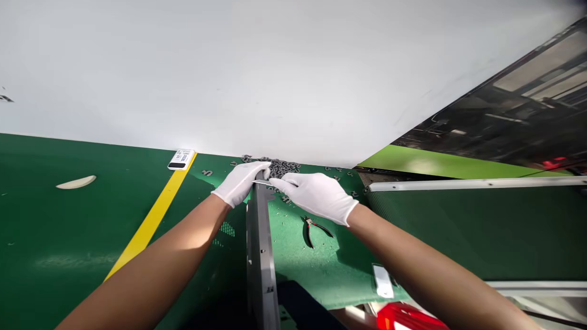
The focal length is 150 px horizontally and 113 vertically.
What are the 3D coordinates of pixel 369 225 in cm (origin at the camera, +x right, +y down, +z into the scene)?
(10.4, 11.1, 21.3)

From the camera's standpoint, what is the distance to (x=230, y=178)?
0.285 m

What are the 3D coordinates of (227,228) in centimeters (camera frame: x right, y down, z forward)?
(-24.3, 30.7, 53.3)

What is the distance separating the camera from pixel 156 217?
0.485 metres

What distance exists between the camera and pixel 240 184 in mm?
271

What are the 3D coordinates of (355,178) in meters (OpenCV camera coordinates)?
(0.364, 0.104, 0.925)

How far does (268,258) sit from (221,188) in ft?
0.533

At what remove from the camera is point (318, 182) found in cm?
24.4

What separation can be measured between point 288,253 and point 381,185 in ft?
1.885

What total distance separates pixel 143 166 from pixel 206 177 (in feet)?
0.891

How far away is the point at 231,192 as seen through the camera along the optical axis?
26.2cm

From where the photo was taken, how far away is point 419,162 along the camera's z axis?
4.984 ft

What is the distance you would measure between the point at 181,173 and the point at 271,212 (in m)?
0.441

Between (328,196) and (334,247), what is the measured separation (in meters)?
0.547

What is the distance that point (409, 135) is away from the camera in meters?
1.404

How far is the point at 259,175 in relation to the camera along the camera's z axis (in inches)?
11.63

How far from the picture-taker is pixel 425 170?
5.381 ft

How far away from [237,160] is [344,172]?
62.8 cm
